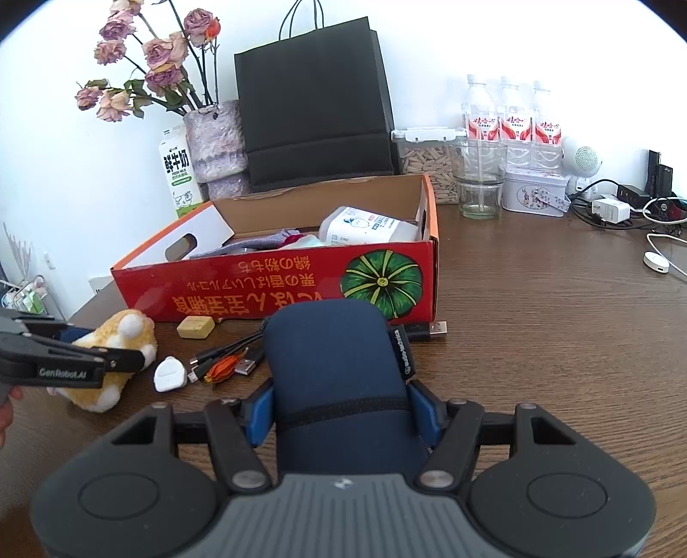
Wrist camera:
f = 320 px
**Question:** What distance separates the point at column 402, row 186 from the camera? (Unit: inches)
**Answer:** approx. 15.4 in

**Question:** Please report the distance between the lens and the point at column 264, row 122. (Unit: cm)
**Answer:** approx. 46.8 cm

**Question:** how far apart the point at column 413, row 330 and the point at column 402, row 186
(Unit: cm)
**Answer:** approx. 24.1 cm

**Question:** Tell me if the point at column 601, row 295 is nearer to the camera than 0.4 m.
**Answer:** yep

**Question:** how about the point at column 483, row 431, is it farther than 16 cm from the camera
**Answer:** nope

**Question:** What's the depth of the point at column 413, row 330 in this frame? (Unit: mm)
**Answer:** approx. 227 mm

